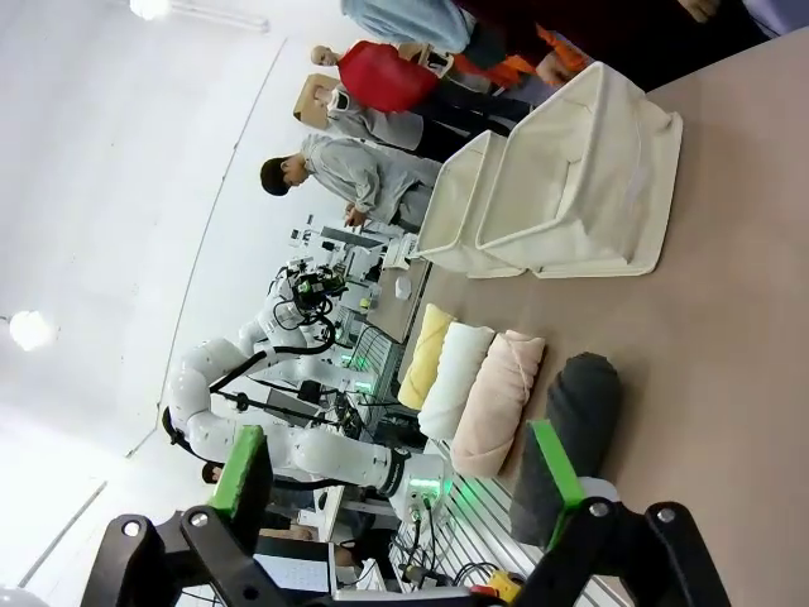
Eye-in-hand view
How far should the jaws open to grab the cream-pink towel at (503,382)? about 0.080 m
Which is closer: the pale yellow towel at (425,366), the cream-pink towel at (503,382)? the cream-pink towel
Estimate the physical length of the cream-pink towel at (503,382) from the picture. about 0.212 m
